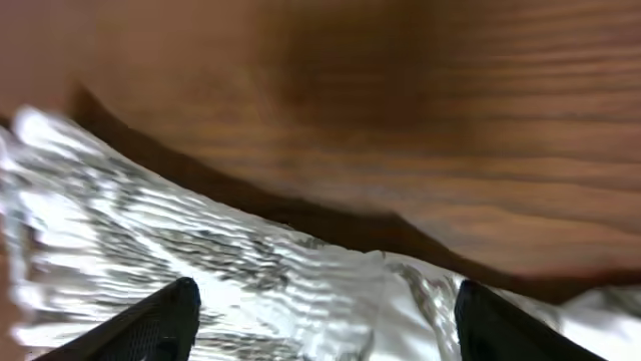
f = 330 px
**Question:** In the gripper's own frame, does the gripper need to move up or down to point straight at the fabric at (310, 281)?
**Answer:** down

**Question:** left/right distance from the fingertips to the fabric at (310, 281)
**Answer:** 0.5 centimeters to the left

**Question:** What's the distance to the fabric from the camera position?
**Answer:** 14.5 centimeters

